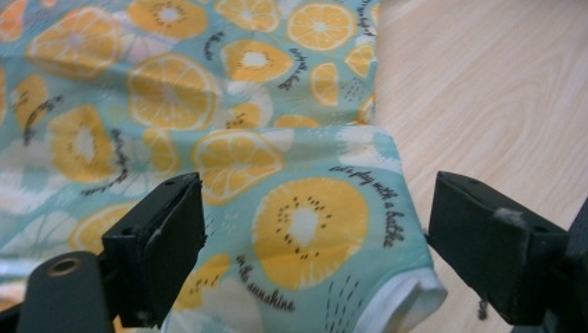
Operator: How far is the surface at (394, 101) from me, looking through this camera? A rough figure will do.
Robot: Around 9 in.
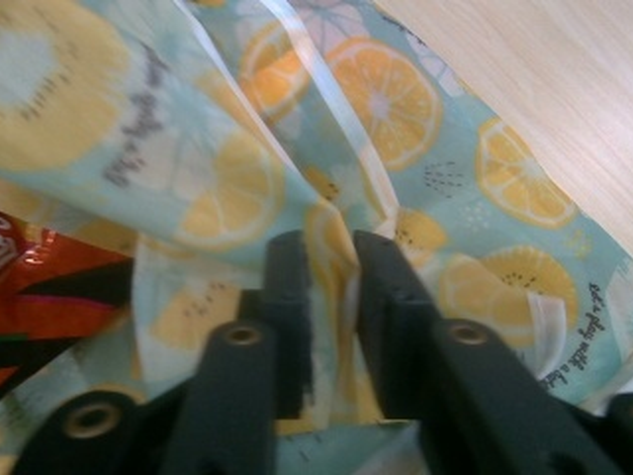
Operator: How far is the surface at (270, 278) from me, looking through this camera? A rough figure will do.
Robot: Around 3 in.
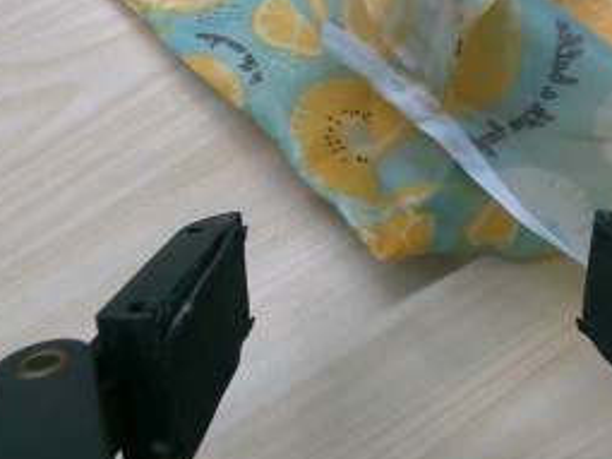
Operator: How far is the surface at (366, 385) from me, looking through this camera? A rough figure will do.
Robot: Around 6 in.
